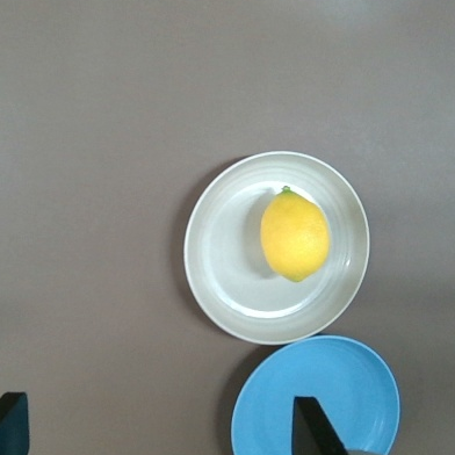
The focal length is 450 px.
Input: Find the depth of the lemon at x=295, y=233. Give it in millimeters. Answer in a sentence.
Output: In this image, the depth of the lemon at x=295, y=233 is roughly 420 millimeters.
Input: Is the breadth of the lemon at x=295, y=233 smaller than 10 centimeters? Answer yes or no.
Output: Yes
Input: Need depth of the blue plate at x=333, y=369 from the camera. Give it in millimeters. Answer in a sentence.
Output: The blue plate at x=333, y=369 has a depth from the camera of 511 millimeters.
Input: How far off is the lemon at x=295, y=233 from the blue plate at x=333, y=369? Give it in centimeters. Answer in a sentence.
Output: The estimated distance from the lemon at x=295, y=233 to the blue plate at x=333, y=369 is 18.9 centimeters.
